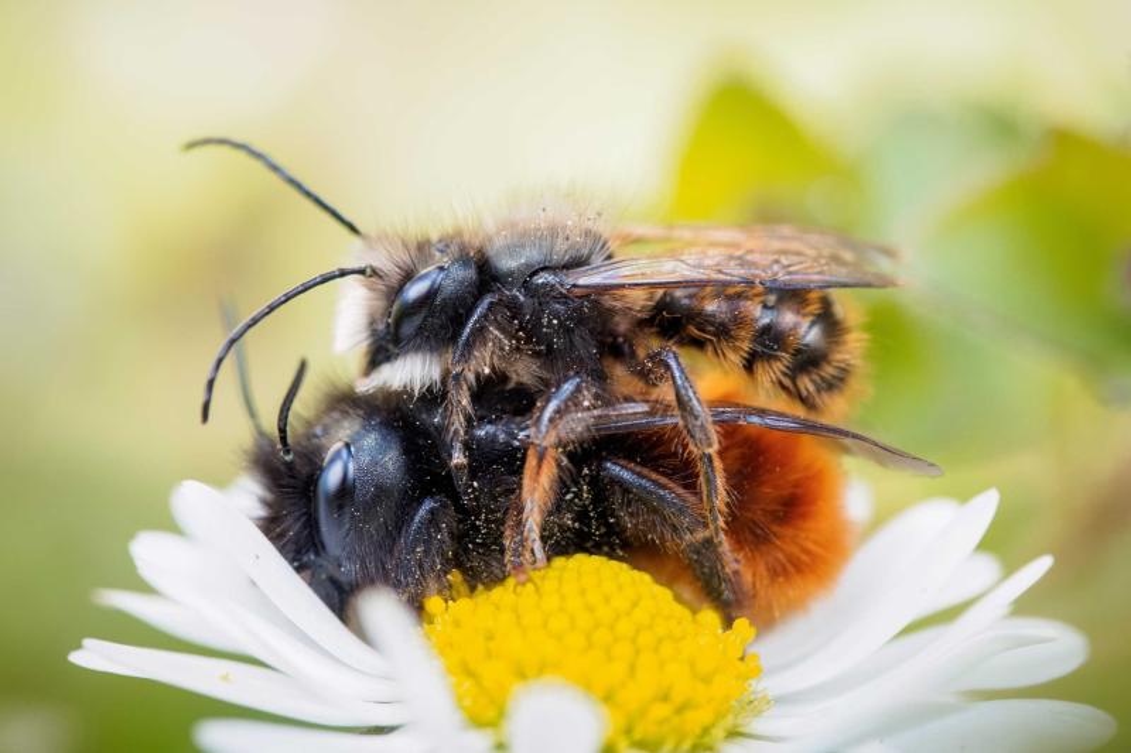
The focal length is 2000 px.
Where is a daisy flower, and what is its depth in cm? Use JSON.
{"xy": [601, 651], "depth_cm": 3.8}
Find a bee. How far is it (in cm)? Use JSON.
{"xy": [597, 336], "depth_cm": 4.2}
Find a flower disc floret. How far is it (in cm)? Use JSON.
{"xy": [600, 653], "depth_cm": 3.8}
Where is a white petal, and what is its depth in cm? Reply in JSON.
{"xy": [238, 684], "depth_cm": 3.8}
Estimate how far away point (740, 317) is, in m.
0.042
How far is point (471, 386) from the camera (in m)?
0.041
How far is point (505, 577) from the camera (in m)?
0.041
